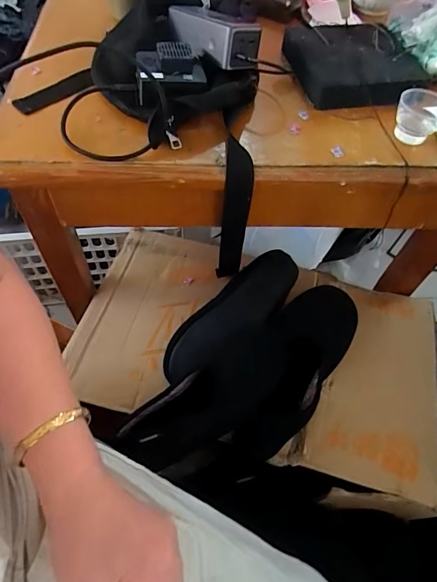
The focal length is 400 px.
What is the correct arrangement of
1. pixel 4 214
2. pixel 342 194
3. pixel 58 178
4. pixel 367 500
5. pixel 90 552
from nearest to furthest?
pixel 90 552
pixel 58 178
pixel 342 194
pixel 367 500
pixel 4 214

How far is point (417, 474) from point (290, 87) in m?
0.534

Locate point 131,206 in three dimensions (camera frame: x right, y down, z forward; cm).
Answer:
(-10.6, -10.4, 47.5)

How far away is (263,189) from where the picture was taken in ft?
1.447

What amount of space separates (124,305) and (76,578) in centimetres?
41.2

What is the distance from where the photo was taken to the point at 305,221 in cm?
52.3

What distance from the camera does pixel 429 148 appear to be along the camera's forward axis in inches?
17.82

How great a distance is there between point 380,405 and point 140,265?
0.426 m

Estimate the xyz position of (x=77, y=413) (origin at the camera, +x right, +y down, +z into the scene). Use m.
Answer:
(-0.110, 0.093, 0.318)

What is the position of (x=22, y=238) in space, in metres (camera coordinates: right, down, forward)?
(-0.360, -0.099, 0.724)

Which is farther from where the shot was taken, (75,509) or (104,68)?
(104,68)

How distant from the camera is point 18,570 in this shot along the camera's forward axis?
0.335m

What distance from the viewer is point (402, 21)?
1.705 feet

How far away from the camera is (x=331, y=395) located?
0.584 m

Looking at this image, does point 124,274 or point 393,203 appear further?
point 124,274

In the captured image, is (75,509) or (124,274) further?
(124,274)

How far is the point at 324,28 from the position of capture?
20.69 inches

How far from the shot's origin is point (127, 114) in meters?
0.439

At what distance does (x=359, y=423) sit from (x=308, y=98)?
43.9 cm

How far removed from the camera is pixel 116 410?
58.0 centimetres

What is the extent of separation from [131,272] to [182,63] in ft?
1.132

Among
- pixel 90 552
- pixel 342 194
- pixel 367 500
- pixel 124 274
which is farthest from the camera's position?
pixel 124 274

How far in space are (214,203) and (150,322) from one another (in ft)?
0.805
